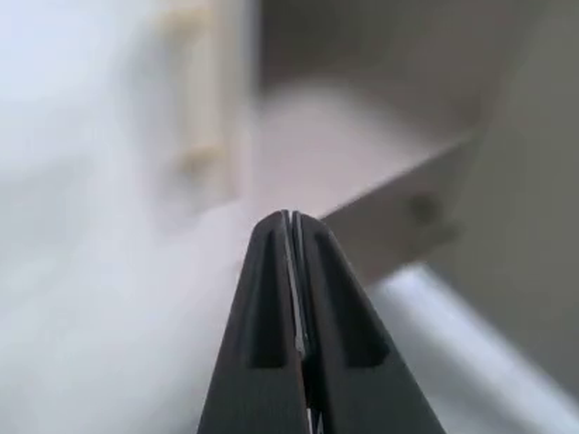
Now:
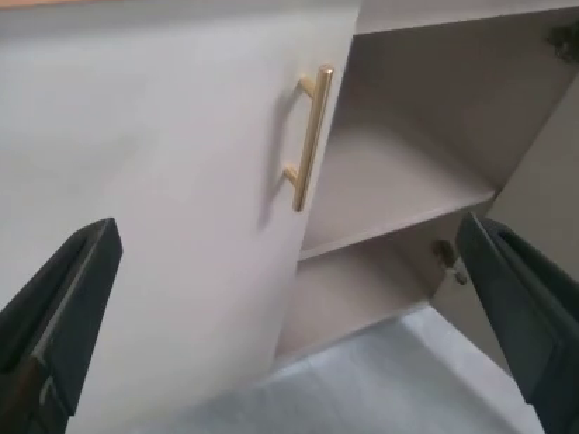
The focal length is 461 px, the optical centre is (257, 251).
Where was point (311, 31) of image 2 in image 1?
out of view
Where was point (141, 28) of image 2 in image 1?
out of view
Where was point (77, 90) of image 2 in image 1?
out of view
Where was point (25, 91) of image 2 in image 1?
out of view
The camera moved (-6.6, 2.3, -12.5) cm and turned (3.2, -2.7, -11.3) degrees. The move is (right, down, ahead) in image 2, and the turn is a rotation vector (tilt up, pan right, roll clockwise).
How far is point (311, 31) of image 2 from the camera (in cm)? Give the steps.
Same point in image 1: out of view, so can't triangulate
Depth by eye ≈ 34.9 cm
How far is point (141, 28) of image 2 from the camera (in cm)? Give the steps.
Same point in image 1: out of view, so can't triangulate
Depth by eye ≈ 29.0 cm
